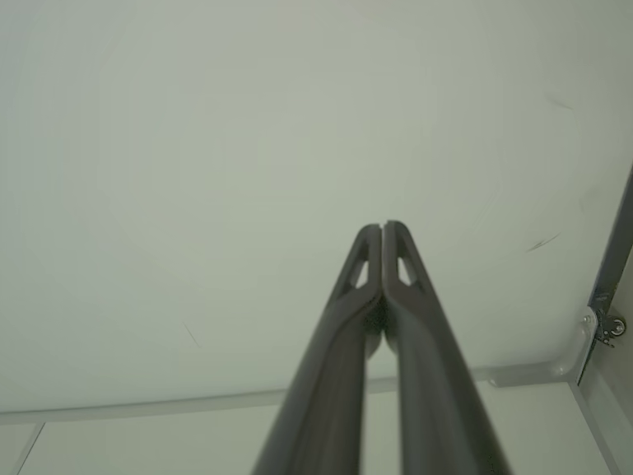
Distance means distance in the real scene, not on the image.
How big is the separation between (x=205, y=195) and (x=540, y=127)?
1.646ft

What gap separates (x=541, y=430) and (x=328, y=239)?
1.865 ft

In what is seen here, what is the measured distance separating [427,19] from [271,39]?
0.190m

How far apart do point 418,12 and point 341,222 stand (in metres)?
0.322

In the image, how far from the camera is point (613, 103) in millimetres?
524

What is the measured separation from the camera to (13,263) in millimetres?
711

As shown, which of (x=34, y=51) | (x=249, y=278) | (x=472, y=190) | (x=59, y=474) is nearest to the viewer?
(x=34, y=51)

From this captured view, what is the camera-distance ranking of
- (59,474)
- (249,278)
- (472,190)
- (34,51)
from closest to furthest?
(34,51), (472,190), (249,278), (59,474)

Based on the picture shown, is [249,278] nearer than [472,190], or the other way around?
[472,190]

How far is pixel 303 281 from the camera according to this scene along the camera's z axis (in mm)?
738

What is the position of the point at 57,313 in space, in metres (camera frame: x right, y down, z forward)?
(-0.462, 0.135, 0.782)

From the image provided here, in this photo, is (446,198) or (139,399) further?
(139,399)

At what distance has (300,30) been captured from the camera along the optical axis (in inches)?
18.99

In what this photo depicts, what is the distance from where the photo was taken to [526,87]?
0.516 metres

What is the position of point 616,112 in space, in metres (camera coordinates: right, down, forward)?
(0.431, -0.180, 0.533)

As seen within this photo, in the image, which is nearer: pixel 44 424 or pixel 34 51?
pixel 34 51

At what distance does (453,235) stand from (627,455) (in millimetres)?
534

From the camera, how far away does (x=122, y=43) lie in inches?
19.64

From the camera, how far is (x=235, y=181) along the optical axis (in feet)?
2.017

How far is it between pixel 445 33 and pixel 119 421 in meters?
0.967

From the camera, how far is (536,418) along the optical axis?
78.1 cm

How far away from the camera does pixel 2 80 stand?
0.532 meters

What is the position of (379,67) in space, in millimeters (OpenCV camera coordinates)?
(81, -217, 507)
